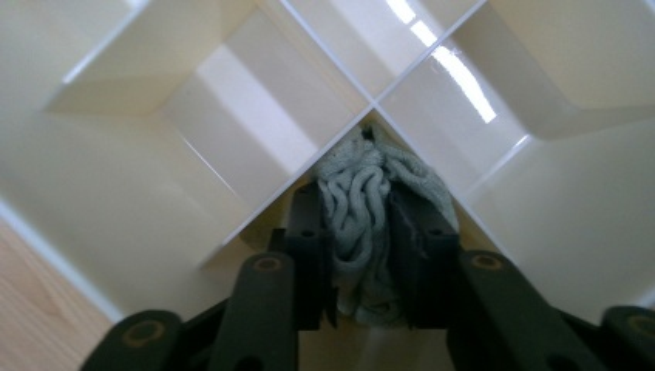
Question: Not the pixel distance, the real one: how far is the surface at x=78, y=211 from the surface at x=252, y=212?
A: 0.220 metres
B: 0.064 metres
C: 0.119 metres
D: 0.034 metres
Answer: B: 0.064 metres

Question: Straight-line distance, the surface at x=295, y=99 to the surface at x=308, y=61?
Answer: 0.015 metres

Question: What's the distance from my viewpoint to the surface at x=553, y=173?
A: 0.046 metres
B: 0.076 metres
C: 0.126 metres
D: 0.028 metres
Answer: C: 0.126 metres

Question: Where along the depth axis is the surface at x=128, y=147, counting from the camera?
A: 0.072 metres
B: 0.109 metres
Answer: B: 0.109 metres

